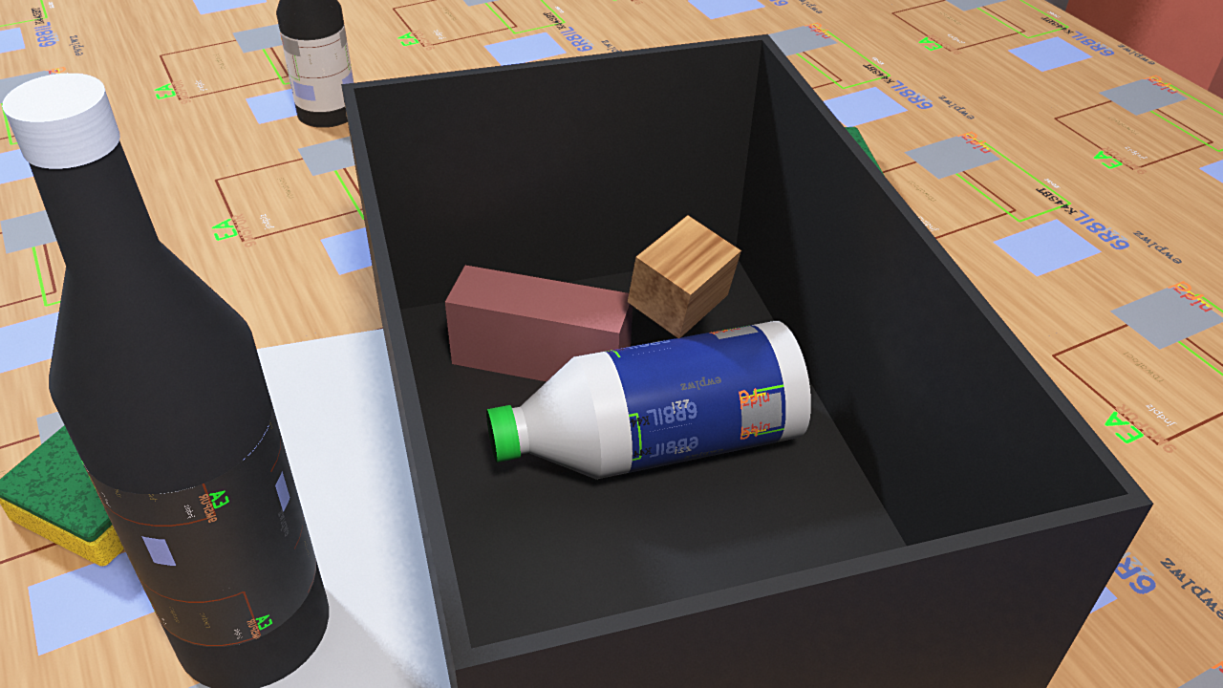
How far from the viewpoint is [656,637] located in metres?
0.360

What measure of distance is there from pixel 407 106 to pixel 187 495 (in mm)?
285

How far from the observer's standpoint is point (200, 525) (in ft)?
1.411

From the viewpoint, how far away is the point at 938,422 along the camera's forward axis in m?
0.525

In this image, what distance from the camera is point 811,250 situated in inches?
25.08

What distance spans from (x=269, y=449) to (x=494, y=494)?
18.1 centimetres

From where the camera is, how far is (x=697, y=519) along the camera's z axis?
23.35 inches

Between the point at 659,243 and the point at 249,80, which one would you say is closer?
the point at 659,243

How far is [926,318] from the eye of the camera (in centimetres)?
51.9

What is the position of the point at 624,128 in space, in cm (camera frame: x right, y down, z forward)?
(0.8, -13.5, 67.0)

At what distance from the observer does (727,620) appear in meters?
0.365

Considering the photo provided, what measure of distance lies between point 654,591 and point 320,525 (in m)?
0.188

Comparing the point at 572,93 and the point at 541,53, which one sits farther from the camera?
the point at 541,53

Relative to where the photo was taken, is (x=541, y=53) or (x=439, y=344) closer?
(x=439, y=344)

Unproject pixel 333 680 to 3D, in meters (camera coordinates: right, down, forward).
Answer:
(-0.135, 0.164, 0.520)

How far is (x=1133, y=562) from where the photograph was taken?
0.581 m

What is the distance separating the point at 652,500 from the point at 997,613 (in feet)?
0.736
